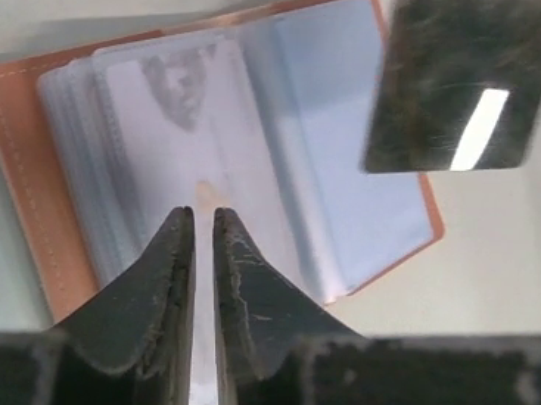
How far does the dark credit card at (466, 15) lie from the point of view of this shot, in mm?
About 161 millimetres
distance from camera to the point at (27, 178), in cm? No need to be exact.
About 15 centimetres
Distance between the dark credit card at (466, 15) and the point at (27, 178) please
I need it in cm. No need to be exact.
About 12 centimetres
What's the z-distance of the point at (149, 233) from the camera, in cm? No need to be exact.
About 16 centimetres
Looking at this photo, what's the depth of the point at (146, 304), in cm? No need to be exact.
About 9 centimetres
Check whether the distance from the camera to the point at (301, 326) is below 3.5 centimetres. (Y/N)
N
